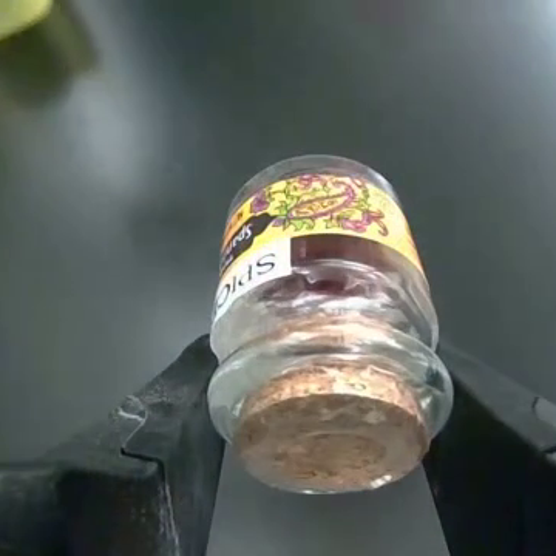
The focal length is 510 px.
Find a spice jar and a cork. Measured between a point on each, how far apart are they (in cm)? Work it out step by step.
Spice jar: pixel (331, 386), depth ≈ 6.9 cm
Cork: pixel (331, 437), depth ≈ 7.6 cm
Difference across the image ≈ 0.9 cm
Depth difference = 7.6 - 6.9 = 0.7 cm
Total distance = sqrt(difference across the image^2 + depth difference^2) = sqrt(0.9^2 + 0.7^2) = 1.1 cm
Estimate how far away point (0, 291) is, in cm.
26.8
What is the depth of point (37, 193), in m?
0.284
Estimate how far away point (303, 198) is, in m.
0.094
